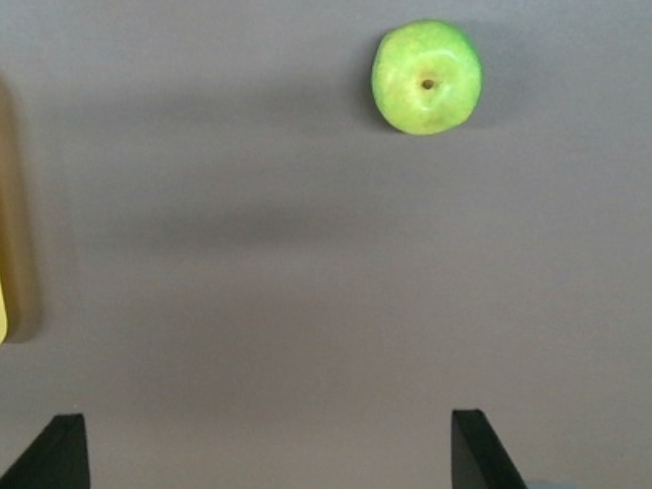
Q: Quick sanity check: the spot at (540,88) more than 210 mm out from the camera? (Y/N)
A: Y
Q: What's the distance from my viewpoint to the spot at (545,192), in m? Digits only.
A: 0.487
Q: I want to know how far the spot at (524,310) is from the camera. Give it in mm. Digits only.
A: 524
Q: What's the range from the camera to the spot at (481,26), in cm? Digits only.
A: 44.8
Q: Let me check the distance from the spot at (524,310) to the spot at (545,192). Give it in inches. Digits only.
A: 4.1
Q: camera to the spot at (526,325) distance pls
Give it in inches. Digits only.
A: 20.8
